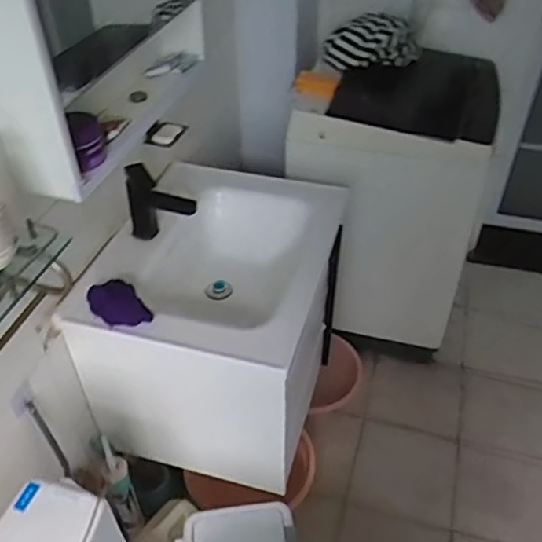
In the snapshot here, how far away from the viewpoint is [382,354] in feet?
7.296

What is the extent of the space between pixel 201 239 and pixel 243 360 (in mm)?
412

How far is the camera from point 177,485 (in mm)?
1599

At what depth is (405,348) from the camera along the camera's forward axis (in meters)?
2.240

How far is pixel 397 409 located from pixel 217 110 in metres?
1.215

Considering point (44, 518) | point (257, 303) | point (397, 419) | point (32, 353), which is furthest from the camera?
point (397, 419)

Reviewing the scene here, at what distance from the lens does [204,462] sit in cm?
143.2

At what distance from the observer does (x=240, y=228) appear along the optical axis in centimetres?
147.5

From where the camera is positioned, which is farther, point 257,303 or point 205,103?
point 205,103

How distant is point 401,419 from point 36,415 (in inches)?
53.70

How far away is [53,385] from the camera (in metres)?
1.233

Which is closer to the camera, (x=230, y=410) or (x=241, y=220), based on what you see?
(x=230, y=410)

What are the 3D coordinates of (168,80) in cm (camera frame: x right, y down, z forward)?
(-21.9, -40.6, 123.9)

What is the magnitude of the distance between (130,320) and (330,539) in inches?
37.29

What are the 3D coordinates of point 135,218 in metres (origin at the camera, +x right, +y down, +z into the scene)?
(-0.302, -0.116, 1.295)

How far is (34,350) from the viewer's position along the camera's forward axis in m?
1.120

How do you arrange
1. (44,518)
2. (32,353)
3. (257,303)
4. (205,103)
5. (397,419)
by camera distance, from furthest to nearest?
(397,419) > (205,103) > (257,303) > (32,353) > (44,518)

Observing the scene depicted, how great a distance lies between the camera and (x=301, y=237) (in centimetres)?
145.7

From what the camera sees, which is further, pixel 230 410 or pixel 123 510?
pixel 123 510

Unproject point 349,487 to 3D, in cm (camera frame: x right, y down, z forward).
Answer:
(23.6, 65.4, 175.7)

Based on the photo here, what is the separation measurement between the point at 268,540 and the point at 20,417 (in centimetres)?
62.0

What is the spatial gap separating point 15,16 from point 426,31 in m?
1.260

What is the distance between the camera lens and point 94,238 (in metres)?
1.230
